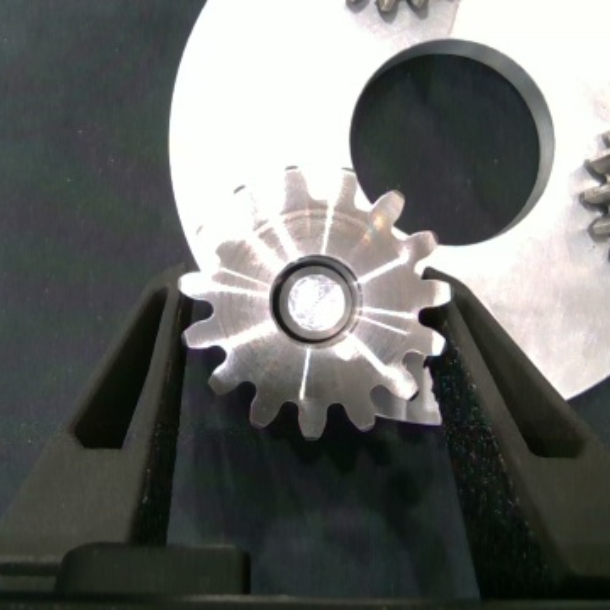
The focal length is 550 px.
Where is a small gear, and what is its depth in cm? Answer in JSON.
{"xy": [316, 288], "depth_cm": 10.0}
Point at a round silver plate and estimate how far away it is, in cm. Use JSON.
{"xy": [285, 58], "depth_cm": 13.5}
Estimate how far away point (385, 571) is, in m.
0.139
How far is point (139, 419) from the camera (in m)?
0.080
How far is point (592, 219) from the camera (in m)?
0.138
